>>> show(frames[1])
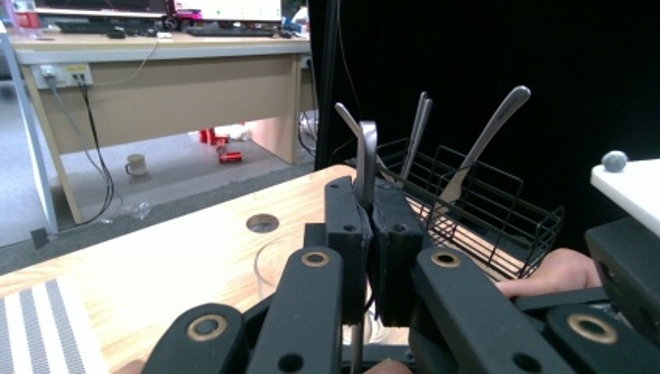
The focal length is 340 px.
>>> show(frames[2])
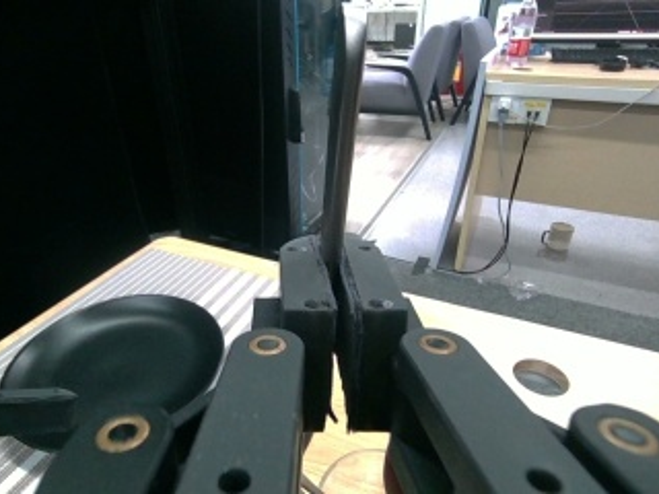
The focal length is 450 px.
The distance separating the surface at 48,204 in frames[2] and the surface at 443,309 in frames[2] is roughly 1136 millimeters.
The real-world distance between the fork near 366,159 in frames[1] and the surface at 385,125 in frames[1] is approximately 1488 millimeters.
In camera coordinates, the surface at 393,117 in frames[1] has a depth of 1490 millimeters.
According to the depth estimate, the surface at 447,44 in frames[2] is 3260 millimeters from the camera.
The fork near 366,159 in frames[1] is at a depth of 93 millimeters.
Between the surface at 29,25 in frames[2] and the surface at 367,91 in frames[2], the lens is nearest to the surface at 29,25 in frames[2].
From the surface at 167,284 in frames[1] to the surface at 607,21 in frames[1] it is 1132 millimeters.
